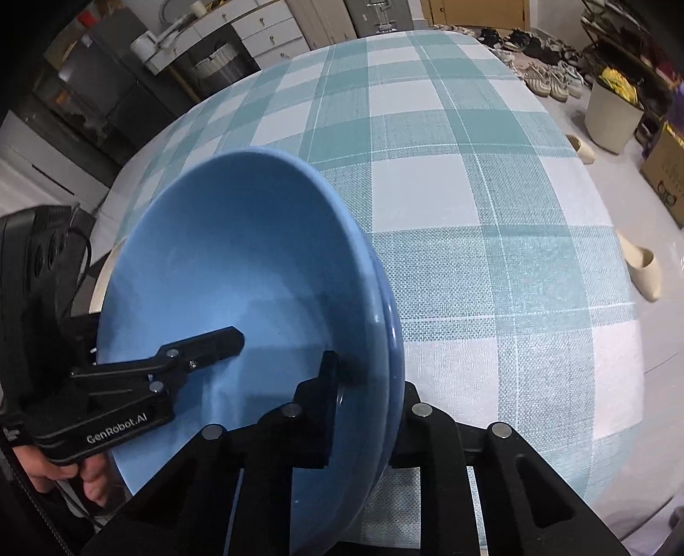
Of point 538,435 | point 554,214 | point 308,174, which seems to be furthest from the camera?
point 554,214

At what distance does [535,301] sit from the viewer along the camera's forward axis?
13.7 cm

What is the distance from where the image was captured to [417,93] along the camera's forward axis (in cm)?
22.1

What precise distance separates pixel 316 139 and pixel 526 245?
218 mm

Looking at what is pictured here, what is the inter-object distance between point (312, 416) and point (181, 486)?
0.151 feet

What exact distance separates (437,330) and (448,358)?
0.71 inches

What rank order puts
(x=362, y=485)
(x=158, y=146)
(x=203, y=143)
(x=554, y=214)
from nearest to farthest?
(x=362, y=485) → (x=554, y=214) → (x=203, y=143) → (x=158, y=146)

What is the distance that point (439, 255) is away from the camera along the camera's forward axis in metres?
0.16

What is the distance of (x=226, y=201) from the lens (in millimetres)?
117

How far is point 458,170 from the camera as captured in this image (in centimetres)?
17.9

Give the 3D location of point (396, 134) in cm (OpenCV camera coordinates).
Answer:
(3.9, -14.9, 20.7)

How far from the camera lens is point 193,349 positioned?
120 millimetres

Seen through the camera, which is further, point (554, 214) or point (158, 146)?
point (158, 146)

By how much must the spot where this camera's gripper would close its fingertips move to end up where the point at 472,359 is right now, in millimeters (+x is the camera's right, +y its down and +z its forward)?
(68, 1, 11)

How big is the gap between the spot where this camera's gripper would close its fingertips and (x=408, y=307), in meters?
0.05

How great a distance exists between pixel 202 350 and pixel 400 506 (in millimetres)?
149

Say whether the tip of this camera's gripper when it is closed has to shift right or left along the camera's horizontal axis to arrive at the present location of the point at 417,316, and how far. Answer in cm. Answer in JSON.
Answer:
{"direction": "right", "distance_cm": 3.7}

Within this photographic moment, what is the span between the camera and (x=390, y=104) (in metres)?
0.22

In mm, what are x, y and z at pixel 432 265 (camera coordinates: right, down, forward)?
(50, -20, 163)

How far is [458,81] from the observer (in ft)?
0.70

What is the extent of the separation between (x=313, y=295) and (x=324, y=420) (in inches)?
3.00

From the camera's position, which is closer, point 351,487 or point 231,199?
point 351,487

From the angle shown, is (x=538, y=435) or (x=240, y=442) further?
(x=538, y=435)

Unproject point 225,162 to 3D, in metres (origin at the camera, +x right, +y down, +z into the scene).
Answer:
(-0.059, -0.061, 0.098)

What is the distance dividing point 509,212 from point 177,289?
230mm

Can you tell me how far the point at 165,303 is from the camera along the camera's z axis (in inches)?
5.31

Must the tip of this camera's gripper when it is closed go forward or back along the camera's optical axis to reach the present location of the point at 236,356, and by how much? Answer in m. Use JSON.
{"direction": "forward", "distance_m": 0.023}
